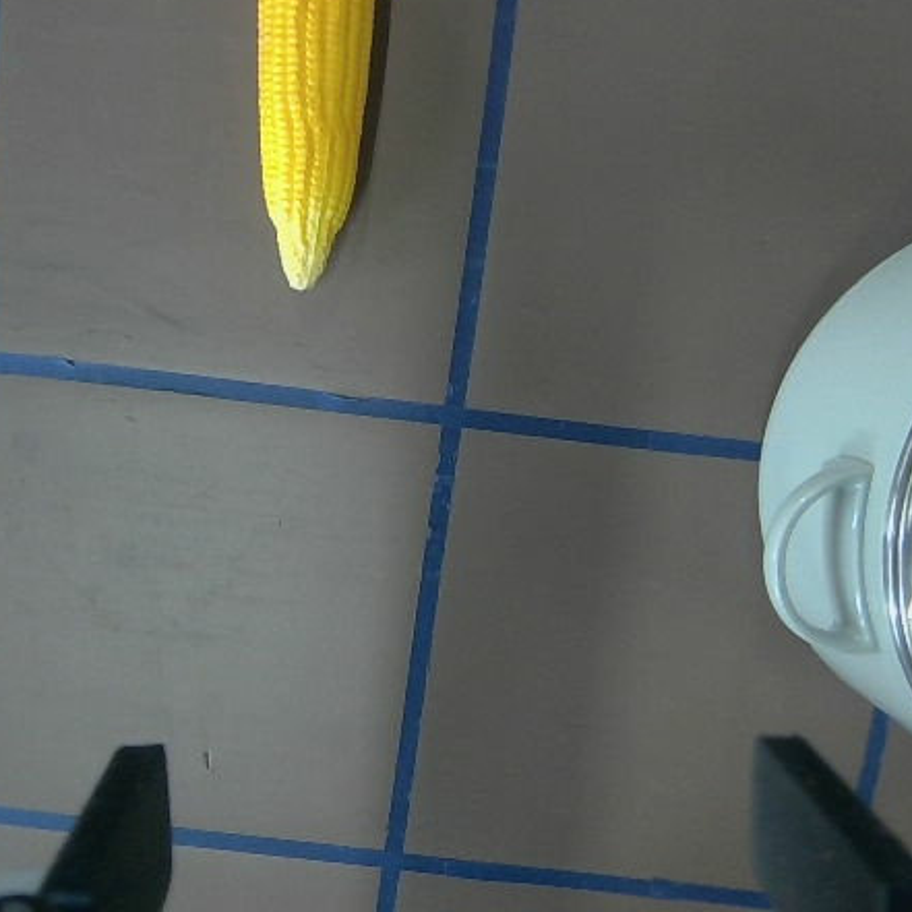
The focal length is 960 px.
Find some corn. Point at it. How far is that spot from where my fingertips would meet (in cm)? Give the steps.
Where the fingertips would meet: pixel (451, 762), depth: about 16.0 cm
Corn: pixel (315, 67), depth: about 40.7 cm
Ahead = object depth - fingertip depth = 40.7 - 16.0 = 24.7 cm
Right of the fingertips: about -4.0 cm
Down from the fingertips: about -20.6 cm
Straight-line distance = sqrt(ahead^2 + right^2 + down^2) = sqrt(24.7^2 + (-4.0)^2 + (-20.6)^2) = 32.4 cm
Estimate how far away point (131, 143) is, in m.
0.454
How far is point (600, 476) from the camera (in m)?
0.474
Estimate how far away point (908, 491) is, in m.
0.346
